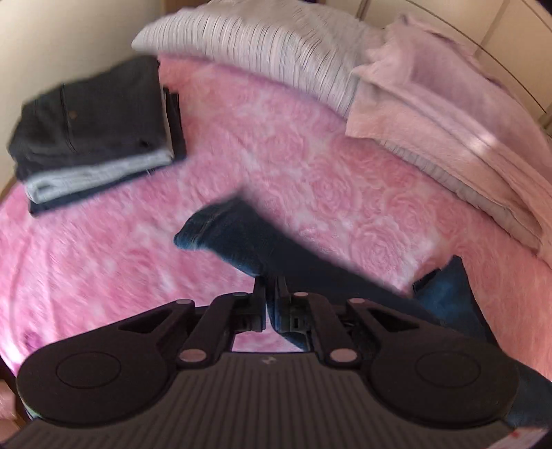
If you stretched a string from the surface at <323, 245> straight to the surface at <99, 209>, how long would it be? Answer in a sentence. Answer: The vector from the surface at <323, 245> to the surface at <99, 209> has a length of 0.410 meters.
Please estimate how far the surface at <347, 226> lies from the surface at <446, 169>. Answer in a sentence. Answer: Going straight from the surface at <347, 226> to the surface at <446, 169> covers 0.307 meters.
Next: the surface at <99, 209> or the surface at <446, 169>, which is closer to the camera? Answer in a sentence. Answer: Comparing how far the surface at <99, 209> and the surface at <446, 169> are from the camera, the nearer is the surface at <99, 209>.
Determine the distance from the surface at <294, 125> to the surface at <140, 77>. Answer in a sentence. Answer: The vector from the surface at <294, 125> to the surface at <140, 77> has a length of 0.357 meters.
